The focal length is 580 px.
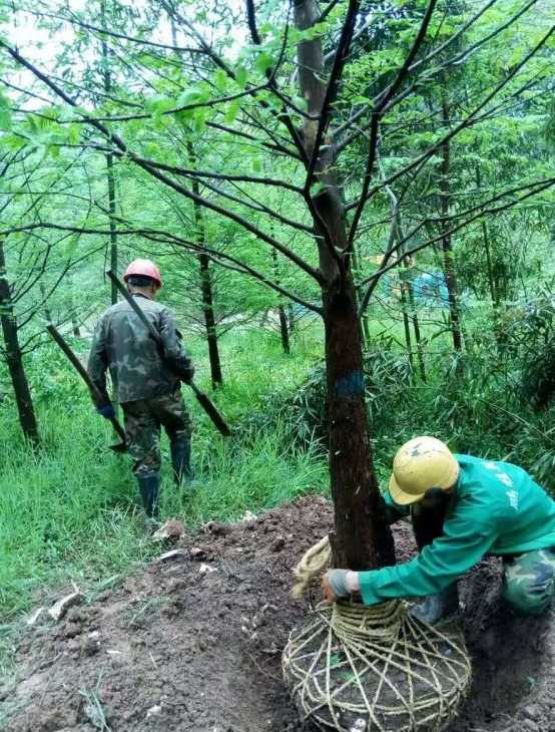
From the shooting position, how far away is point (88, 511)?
3814mm

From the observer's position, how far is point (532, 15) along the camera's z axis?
3350 millimetres

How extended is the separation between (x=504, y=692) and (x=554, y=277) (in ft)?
10.5

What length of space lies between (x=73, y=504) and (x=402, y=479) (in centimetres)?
253

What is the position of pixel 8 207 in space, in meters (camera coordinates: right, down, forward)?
(-2.51, -1.48, 5.43)

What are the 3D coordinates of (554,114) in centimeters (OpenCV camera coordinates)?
(242, -219, 508)

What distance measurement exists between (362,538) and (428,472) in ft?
1.47

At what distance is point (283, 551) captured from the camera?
328 centimetres

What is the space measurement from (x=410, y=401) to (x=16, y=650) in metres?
3.66

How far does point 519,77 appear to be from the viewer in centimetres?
329

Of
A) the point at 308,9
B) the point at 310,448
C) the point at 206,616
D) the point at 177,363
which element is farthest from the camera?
the point at 310,448

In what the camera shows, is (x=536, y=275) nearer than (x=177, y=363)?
No

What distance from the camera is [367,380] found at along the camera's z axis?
5344 mm

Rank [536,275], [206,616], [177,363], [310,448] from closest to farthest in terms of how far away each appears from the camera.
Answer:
[206,616] < [177,363] < [310,448] < [536,275]

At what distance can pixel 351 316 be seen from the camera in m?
2.33

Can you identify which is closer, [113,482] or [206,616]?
[206,616]

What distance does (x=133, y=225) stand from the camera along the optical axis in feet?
9.43

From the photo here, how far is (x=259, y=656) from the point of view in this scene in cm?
268

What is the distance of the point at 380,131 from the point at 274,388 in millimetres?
3775

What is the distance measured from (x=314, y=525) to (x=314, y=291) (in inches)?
169

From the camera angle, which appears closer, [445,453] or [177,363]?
[445,453]

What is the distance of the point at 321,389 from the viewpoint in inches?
215

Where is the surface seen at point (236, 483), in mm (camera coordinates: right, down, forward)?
(-286, 830, 4105)
